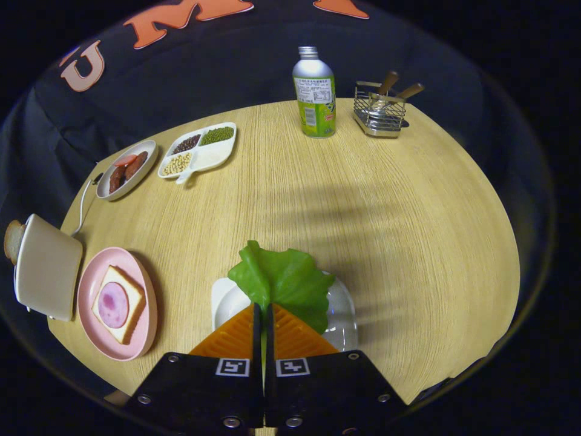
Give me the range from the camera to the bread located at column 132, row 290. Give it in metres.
The depth is 0.178 metres.
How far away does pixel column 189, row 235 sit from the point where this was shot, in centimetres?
Approximately 24.8 centimetres.
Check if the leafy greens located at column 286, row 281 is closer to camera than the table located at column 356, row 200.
Yep.
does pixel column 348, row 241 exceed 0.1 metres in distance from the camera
Yep.
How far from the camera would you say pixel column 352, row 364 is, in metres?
0.058 metres from the camera.
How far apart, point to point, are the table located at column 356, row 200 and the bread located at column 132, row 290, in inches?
That's roughly 12.7 inches.
